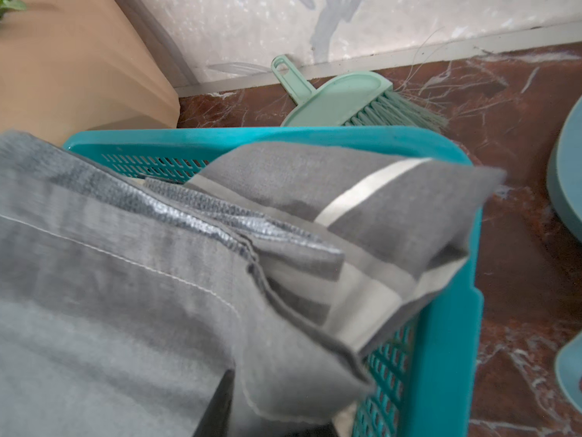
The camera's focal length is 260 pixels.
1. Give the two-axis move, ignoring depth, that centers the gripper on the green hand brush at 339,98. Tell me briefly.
The move is 7.2 cm to the right and 8.3 cm up.
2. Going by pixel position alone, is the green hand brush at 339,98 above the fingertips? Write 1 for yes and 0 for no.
1.
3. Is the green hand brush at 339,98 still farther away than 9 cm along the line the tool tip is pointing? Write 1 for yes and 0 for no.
1
